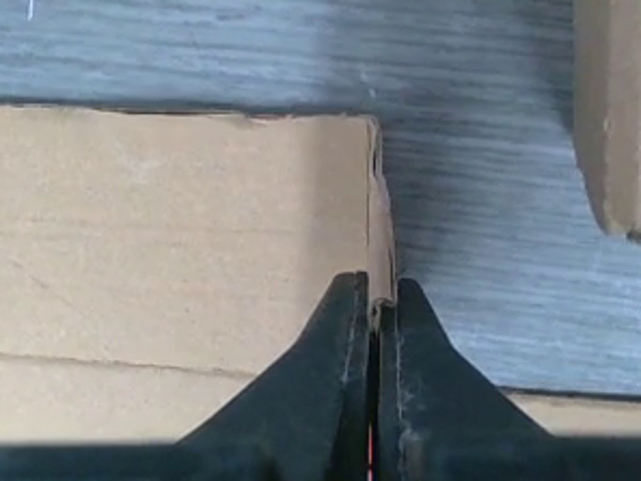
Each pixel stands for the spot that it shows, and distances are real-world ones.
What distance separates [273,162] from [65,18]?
0.05 meters

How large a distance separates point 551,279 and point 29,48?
0.12m

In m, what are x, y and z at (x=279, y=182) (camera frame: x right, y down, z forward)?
(-0.008, -0.012, 0.176)

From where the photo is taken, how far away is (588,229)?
0.17 meters

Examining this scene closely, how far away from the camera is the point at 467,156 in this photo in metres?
0.17

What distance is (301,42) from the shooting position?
0.17 metres

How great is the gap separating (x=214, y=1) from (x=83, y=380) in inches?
3.61

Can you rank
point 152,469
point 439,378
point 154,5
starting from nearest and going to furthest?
point 152,469
point 439,378
point 154,5

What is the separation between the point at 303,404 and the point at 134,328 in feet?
0.36

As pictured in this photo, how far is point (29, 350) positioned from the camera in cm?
20.0

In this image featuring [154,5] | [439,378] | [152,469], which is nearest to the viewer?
[152,469]

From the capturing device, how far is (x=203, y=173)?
0.18m

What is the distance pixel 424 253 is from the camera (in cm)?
17.5

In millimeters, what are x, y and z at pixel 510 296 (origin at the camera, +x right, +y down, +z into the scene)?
(40, 12, 175)

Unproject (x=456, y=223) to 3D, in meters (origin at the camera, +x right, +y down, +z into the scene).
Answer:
(0.028, -0.004, 0.172)

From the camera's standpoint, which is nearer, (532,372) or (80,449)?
(80,449)

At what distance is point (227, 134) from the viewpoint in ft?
0.57

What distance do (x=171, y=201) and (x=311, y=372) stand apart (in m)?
0.09

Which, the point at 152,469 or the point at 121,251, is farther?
the point at 121,251

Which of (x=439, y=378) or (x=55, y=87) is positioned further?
(x=55, y=87)

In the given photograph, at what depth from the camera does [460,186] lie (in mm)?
169

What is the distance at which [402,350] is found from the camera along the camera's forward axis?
105mm
